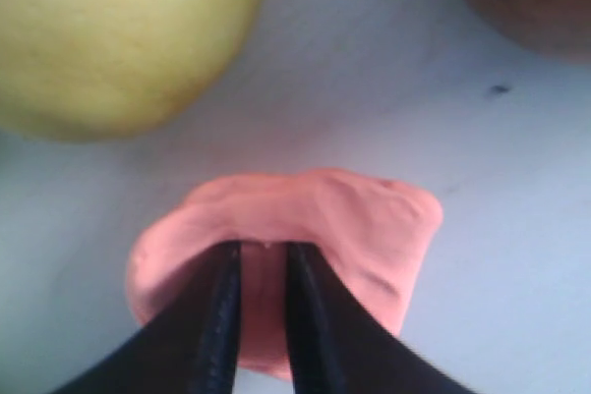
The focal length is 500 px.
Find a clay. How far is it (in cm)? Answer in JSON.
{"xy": [372, 226], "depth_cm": 10.8}
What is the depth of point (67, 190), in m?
0.133
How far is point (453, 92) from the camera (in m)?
0.130
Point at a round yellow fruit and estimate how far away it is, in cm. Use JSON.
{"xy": [87, 41], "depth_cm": 6.9}
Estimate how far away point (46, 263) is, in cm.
14.0
